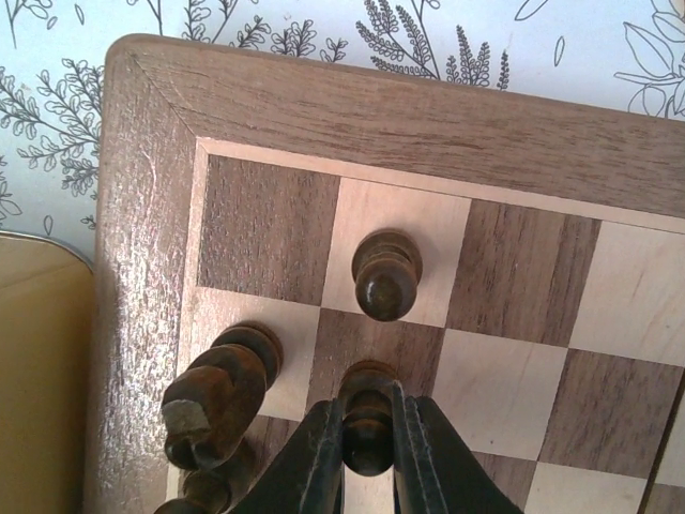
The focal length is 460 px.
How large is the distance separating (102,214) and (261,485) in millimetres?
78

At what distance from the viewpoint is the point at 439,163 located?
0.100 metres

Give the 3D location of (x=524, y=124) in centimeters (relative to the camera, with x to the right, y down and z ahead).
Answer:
(3.9, -2.8, 9.7)

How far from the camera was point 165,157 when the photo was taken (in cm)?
10.5

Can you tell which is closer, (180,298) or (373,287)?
(373,287)

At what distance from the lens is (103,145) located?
0.106 meters

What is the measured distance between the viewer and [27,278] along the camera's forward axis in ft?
0.379

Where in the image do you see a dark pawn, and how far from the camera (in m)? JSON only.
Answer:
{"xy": [369, 418], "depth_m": 0.088}

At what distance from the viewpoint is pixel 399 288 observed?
0.260 ft

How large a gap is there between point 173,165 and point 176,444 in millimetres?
60

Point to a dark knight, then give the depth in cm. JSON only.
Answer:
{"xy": [216, 392], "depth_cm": 8.1}

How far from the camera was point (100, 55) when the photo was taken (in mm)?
126

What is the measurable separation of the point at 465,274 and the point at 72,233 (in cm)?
11.2

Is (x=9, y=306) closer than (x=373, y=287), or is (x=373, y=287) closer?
(x=373, y=287)

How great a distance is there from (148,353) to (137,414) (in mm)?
17

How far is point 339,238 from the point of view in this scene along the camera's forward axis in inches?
4.14

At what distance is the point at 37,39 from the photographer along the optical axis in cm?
12.7

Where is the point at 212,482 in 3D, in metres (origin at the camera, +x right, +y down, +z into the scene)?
(-0.029, 0.051, 0.104)
